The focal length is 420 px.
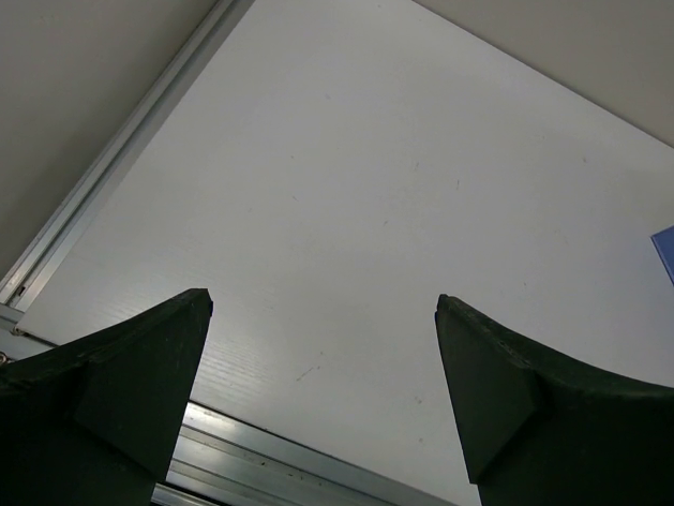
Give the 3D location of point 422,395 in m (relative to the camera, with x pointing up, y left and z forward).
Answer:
(-0.155, -0.094, 0.457)

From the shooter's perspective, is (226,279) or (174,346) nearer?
(174,346)

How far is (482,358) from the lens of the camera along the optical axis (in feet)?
0.336

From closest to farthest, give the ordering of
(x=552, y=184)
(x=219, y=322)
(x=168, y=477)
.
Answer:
(x=168, y=477), (x=219, y=322), (x=552, y=184)

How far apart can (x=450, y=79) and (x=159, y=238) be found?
0.497m

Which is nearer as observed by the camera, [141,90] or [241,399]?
[241,399]

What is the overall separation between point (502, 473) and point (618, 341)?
23.21 inches

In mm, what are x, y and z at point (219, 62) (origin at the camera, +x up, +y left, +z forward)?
(246, 152, 543)

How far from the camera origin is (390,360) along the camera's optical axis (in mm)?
460

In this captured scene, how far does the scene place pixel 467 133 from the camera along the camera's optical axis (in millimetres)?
624

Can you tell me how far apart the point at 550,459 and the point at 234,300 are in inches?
15.46

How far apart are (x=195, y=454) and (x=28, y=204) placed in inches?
11.58

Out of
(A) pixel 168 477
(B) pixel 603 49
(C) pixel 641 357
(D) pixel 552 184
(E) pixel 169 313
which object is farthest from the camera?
(B) pixel 603 49

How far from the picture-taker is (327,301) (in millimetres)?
464

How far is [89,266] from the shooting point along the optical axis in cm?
40.8

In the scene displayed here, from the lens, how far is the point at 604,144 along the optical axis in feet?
2.334

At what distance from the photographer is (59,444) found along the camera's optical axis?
71 mm

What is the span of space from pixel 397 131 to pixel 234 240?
0.918 feet

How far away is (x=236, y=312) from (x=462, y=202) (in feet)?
1.093

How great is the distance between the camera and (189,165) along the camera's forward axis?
0.477 m

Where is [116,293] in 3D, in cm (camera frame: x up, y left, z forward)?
(-3.9, 21.4, 40.6)

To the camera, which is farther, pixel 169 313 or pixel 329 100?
pixel 329 100

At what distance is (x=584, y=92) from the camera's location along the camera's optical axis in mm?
751
